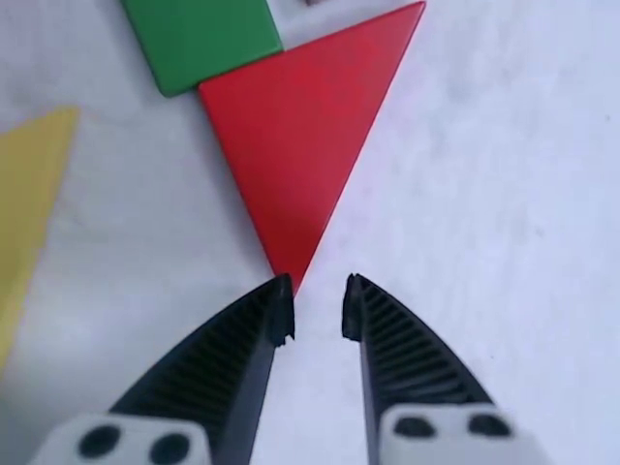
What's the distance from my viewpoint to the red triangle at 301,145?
The red triangle at 301,145 appears at a camera distance of 4.9 in.
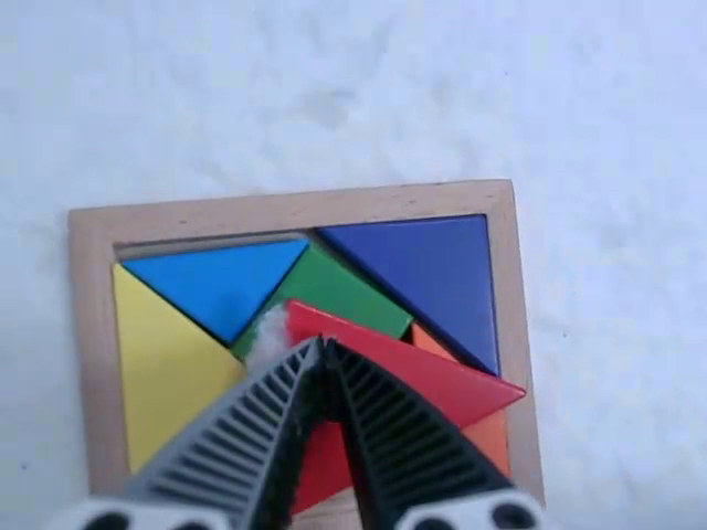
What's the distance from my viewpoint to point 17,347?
Point 17,347 appears at a camera distance of 5.0 in.
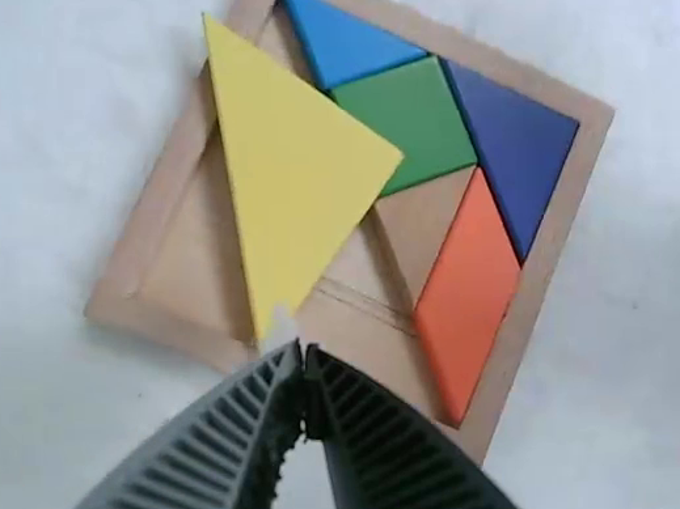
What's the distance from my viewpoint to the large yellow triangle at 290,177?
The large yellow triangle at 290,177 appears at a camera distance of 6.4 in.
